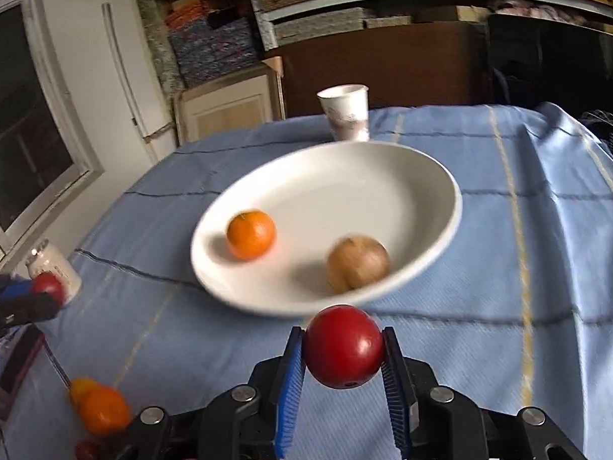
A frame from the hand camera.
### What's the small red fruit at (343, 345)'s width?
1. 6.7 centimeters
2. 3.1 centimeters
2

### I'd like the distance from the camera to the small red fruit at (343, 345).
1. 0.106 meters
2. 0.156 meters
1

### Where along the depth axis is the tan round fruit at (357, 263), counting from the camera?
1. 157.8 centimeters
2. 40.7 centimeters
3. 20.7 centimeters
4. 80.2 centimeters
3

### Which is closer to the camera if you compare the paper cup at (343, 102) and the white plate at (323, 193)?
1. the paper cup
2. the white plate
2

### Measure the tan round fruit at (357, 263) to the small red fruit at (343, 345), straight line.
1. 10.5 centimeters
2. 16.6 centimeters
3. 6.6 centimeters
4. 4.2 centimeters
1

